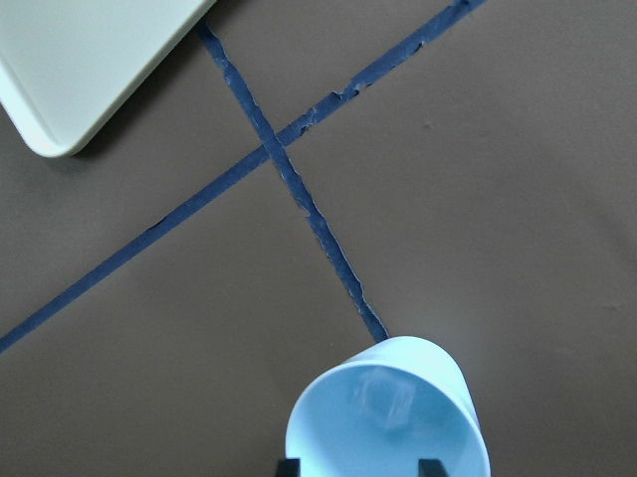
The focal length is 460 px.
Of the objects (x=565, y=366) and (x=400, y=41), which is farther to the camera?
(x=400, y=41)

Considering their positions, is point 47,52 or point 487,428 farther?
point 47,52

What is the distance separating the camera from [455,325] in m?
0.24

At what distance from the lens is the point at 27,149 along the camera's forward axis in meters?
0.34

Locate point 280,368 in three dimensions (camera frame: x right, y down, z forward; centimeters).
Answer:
(-2.4, 7.9, 27.6)

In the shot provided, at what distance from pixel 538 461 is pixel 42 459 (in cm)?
34.3

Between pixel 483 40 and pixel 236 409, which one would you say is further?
pixel 236 409

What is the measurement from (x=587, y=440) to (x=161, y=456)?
25.6 centimetres

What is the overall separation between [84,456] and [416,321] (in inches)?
10.32

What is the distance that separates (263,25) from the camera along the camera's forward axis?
10.69 inches

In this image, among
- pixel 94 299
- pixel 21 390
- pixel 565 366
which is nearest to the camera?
pixel 565 366

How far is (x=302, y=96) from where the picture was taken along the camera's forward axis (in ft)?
0.87

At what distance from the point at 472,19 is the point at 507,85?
0.128ft

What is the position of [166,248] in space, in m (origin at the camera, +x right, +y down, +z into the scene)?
(-0.100, 0.008, 0.300)

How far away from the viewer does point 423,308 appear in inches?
9.72

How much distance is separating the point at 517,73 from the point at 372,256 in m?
0.12

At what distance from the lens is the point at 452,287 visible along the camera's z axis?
242 millimetres

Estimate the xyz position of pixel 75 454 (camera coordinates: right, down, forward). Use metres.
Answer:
(-0.178, 0.159, 0.333)

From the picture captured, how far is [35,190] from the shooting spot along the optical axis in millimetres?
336

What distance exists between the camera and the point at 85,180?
1.051 ft

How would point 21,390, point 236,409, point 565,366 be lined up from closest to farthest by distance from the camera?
point 565,366 < point 236,409 < point 21,390

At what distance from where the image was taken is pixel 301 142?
0.27 m

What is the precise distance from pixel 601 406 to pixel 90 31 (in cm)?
37.8
